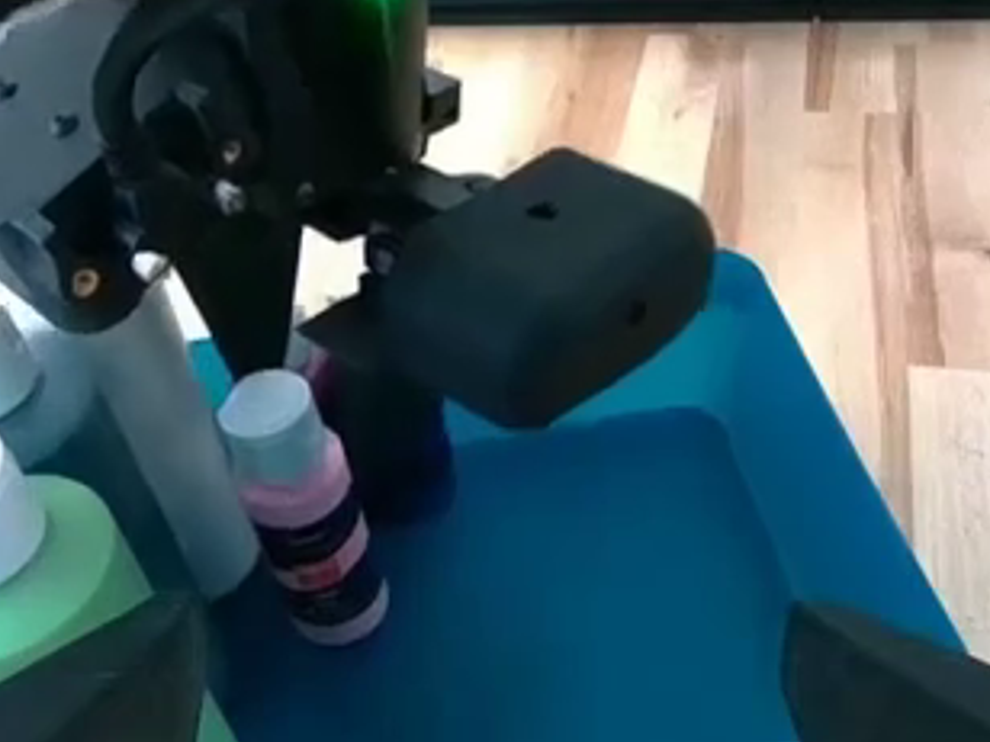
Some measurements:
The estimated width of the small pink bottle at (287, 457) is 1.1 in.
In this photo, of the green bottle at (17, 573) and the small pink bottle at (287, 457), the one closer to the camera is the green bottle.
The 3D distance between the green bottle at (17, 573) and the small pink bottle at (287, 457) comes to 3.8 in.
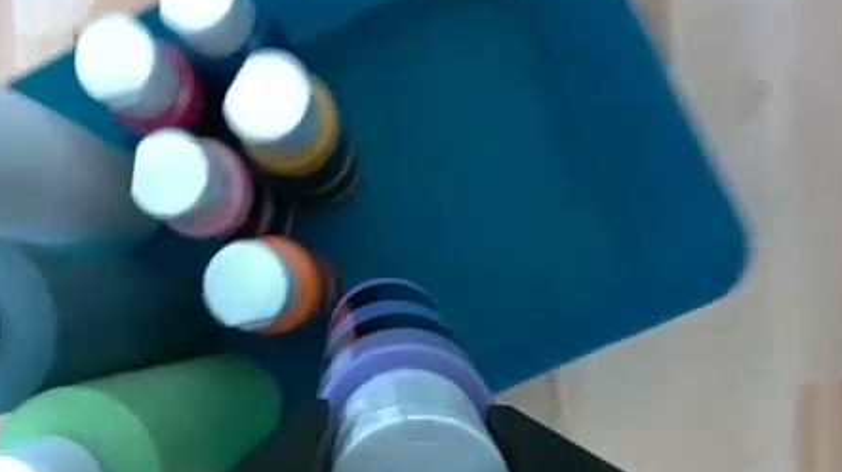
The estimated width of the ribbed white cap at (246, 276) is 1.1 in.
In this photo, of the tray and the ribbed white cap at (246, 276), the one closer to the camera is the ribbed white cap.
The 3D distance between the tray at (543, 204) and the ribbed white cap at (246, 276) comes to 6.0 in.
